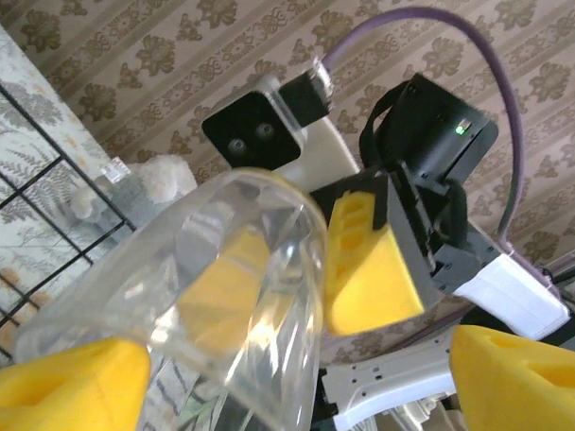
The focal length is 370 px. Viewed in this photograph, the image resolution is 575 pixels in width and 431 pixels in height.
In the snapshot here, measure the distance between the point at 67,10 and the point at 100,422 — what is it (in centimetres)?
73.8

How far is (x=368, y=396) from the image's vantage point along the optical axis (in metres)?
0.434

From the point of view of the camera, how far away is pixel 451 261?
0.890ft

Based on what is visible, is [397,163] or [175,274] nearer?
[175,274]

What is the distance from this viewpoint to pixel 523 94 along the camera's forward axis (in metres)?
0.640

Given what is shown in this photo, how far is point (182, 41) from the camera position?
620 mm

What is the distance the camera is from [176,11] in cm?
60.7

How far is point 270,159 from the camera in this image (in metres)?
0.190

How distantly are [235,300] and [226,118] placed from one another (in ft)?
0.366

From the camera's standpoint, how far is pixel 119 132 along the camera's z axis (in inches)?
26.40

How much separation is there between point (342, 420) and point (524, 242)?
0.539 metres

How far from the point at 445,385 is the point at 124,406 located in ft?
1.482

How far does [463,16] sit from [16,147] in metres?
0.691

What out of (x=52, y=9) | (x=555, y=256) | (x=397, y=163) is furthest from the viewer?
(x=555, y=256)

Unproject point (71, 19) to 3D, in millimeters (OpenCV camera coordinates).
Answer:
(-364, -331, 614)

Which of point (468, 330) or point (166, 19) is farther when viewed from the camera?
point (166, 19)

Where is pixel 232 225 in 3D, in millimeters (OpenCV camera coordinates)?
(-16, 3, 110)

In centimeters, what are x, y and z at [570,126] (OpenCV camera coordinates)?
(51.4, -16.2, 65.6)

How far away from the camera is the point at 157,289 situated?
84 millimetres

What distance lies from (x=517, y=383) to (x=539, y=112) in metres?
0.745

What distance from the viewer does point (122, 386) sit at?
3.26 inches

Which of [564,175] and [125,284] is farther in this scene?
[564,175]

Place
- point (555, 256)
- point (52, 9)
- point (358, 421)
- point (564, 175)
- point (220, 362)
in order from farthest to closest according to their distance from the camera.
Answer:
point (555, 256) → point (564, 175) → point (52, 9) → point (358, 421) → point (220, 362)
